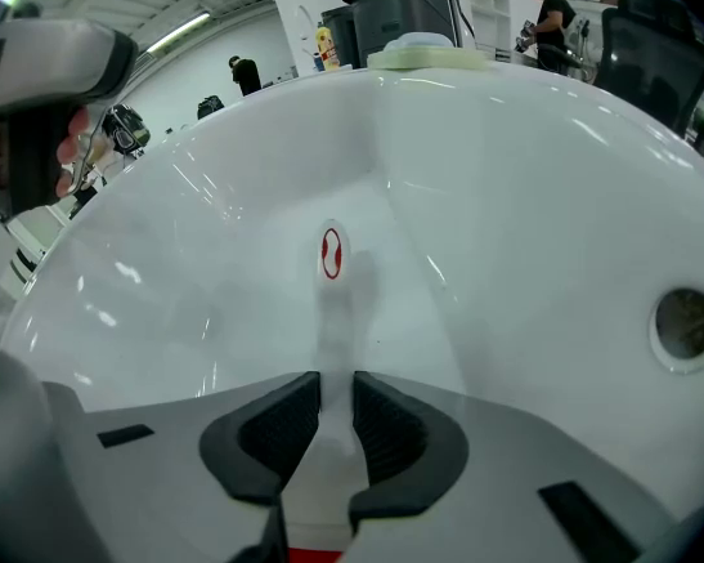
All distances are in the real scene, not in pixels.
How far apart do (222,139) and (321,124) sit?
0.322 ft

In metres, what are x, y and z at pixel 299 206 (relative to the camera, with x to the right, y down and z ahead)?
(-0.050, -0.072, 0.176)

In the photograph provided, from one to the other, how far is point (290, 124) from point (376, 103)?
84mm

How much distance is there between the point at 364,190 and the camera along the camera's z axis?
0.178 meters

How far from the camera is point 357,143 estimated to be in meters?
0.169

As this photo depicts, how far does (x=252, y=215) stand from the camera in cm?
16.9

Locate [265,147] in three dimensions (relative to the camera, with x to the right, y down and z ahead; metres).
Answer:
(-0.083, -0.132, 0.157)

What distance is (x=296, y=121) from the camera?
150 millimetres

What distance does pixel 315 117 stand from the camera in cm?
15.1

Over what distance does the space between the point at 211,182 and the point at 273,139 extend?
0.243 feet

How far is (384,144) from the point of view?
0.158m

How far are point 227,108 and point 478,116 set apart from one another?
0.681ft

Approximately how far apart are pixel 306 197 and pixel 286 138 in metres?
0.064

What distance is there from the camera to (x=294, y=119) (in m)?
0.149

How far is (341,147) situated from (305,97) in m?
0.062

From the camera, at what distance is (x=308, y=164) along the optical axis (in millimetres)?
174

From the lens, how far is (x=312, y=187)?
0.180m

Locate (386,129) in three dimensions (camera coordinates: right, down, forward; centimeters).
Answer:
(3.3, -13.5, 14.6)
